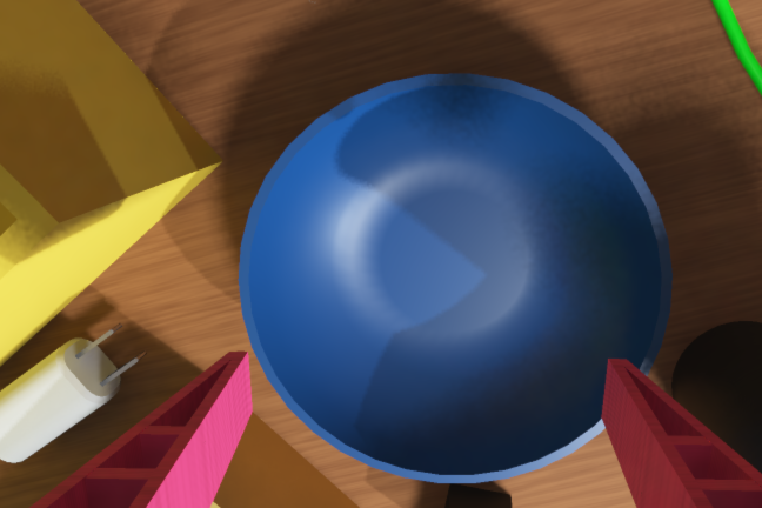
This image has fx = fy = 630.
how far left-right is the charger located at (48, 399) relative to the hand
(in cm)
It comes to 12.9 cm left.

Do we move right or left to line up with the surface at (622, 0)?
Right, judging by the image.

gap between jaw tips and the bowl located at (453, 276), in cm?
Looks like 8.5 cm.

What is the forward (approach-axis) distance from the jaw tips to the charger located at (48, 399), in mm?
Looks like 72 mm.

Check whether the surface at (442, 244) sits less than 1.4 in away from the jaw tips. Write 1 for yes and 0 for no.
0

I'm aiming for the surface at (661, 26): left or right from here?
Right, no doubt.

